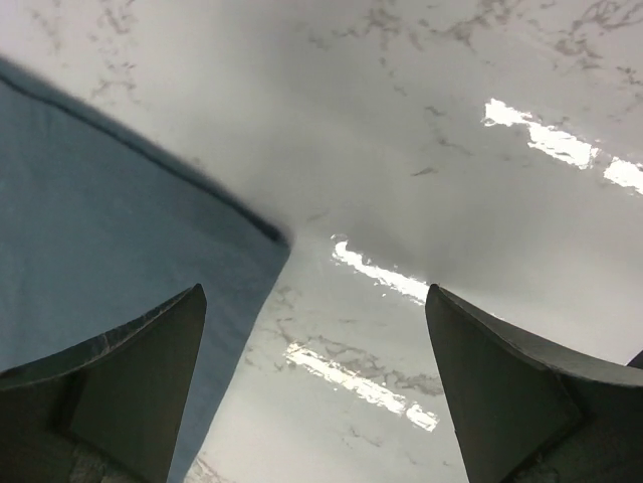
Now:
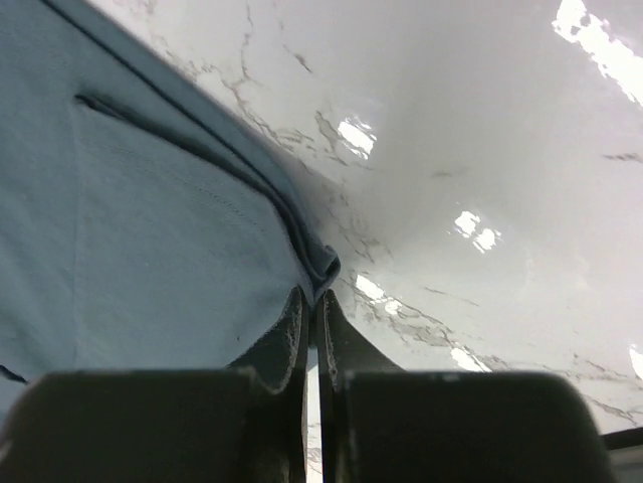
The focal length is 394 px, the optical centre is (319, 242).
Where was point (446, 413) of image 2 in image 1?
on the gripper
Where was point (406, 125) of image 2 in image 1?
[276, 187]
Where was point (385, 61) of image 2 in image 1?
[249, 148]
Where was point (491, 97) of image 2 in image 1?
[323, 153]
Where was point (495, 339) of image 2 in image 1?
[413, 355]
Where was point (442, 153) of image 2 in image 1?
[307, 201]
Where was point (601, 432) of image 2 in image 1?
on the gripper
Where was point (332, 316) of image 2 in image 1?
on the gripper
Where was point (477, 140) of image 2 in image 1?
[326, 185]
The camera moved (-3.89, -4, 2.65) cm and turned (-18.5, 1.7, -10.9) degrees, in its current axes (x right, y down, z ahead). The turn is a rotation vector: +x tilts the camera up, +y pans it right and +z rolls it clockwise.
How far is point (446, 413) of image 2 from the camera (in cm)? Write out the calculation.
Same point in image 1: it moves with the camera, so can't triangulate
Depth ~ 3.2 cm
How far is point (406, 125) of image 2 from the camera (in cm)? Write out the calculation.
Same point in image 1: (276, 187)
Lens distortion: small
Without the rotation = (276, 187) rotated by (18.5, -1.7, 10.9) degrees = (284, 37)
Disparity in x = 284 - 406 = -122 px
Pixels from centre = 284 - 319 = -35 px
Depth = (focal length * move right - pixels from centre * move ahead) / disparity = (394 * (-3.89) - (-35) * 2.65) / (-122) = (-1532.66 - (-92.75)) / (-122) = -1439.91 / (-122) = 11.8 cm
